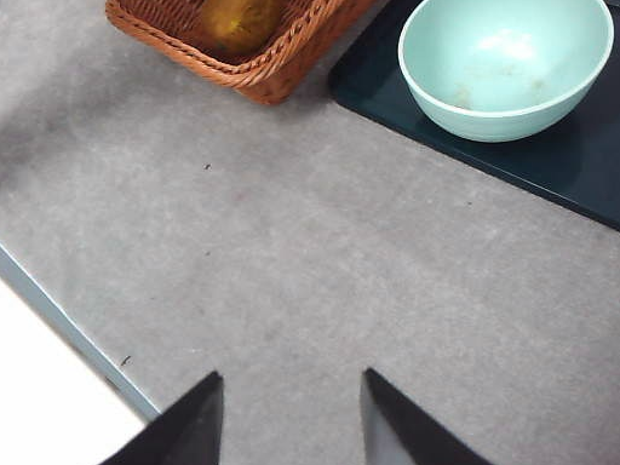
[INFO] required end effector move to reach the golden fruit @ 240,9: left 0.038 m, up 0.098 m, forward 0.356 m
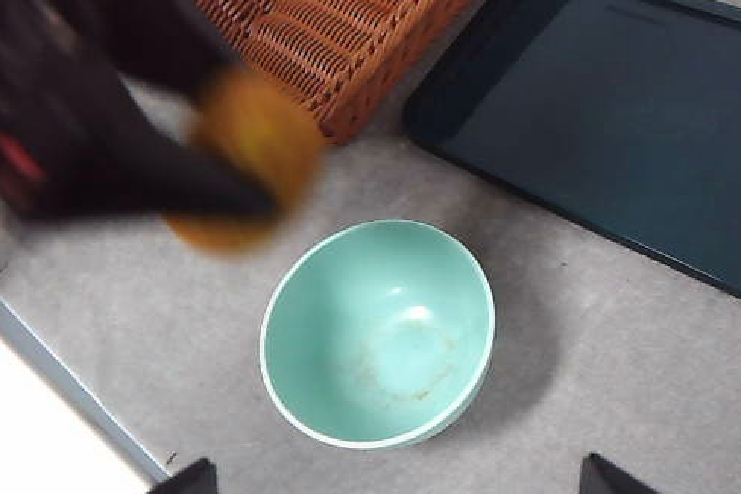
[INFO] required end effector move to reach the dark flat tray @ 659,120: right 0.148 m, up 0.033 m, forward 0.299 m
